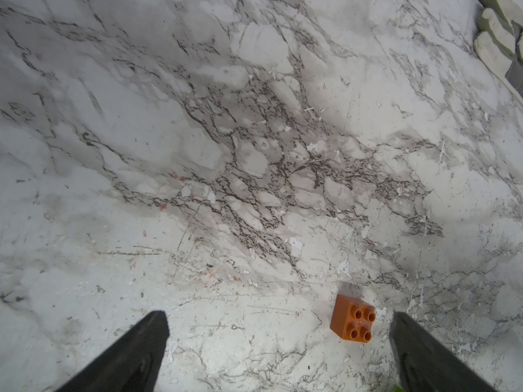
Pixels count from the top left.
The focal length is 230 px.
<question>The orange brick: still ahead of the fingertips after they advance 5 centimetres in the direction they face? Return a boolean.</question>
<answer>True</answer>
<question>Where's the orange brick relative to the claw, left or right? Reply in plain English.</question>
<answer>The lateral correction needed for the orange brick is to the right.</answer>
